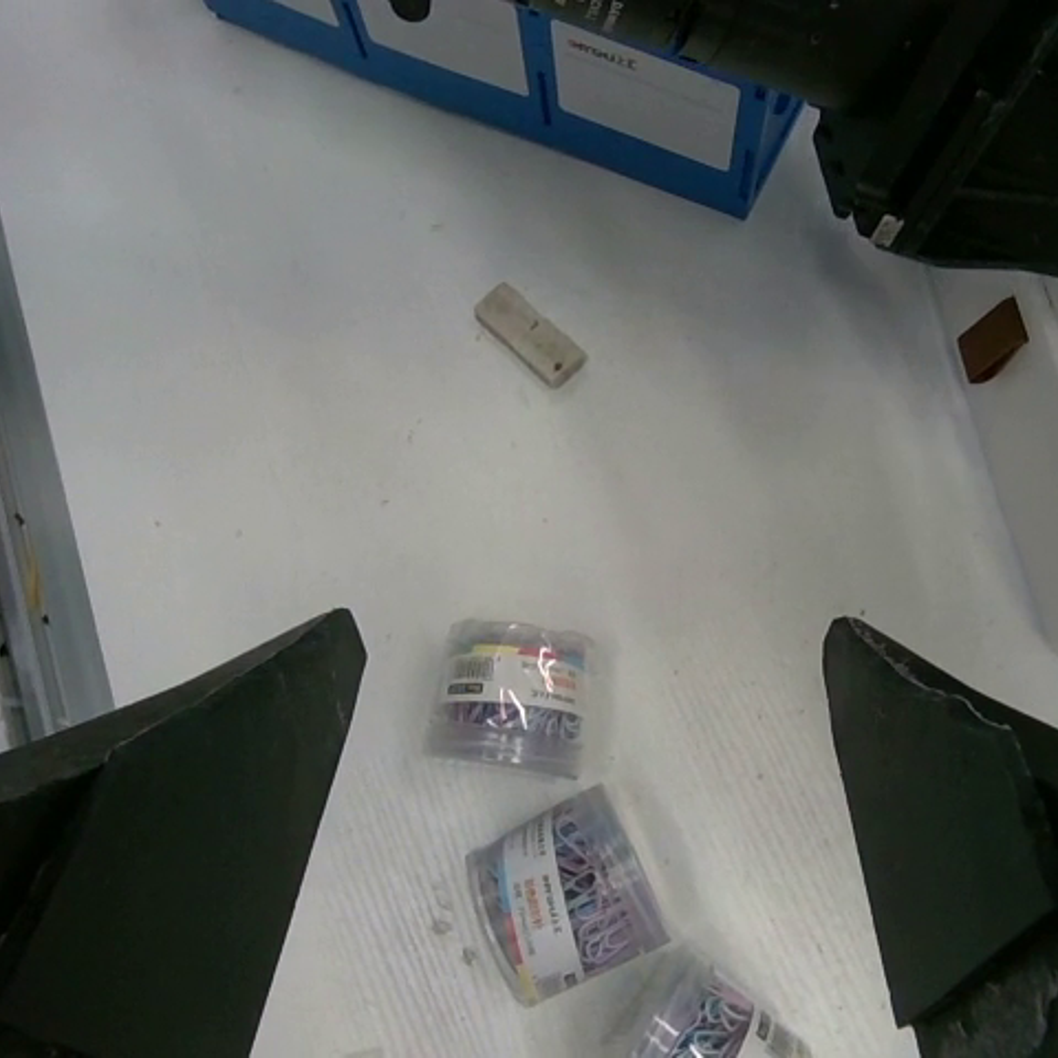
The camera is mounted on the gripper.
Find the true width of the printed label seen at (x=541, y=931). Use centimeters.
1.8 cm
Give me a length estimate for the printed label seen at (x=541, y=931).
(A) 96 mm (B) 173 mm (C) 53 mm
C
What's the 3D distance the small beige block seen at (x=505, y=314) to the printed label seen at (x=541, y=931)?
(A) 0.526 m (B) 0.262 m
B
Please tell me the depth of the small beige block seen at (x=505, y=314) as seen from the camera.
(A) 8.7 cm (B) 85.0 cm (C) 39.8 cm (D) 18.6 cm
C
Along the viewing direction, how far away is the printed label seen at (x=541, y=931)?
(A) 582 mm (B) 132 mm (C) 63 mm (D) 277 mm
D
